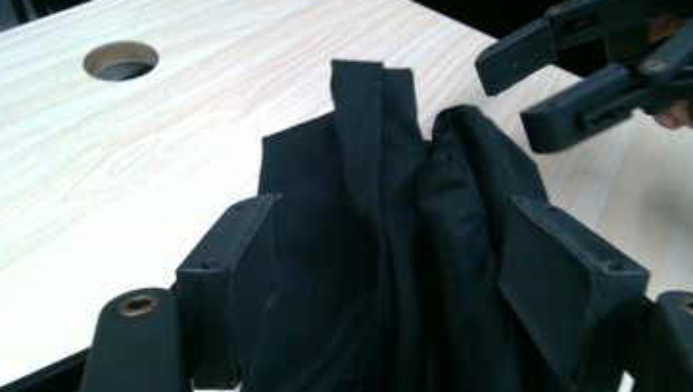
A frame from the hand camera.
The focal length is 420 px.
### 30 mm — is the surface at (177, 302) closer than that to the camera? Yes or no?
no

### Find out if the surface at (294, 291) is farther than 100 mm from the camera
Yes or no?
yes

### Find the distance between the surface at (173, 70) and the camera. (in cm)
30.4 cm

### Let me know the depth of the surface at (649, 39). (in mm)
210 mm

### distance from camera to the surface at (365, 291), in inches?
7.2 in

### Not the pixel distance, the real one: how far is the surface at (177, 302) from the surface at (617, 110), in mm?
171 mm

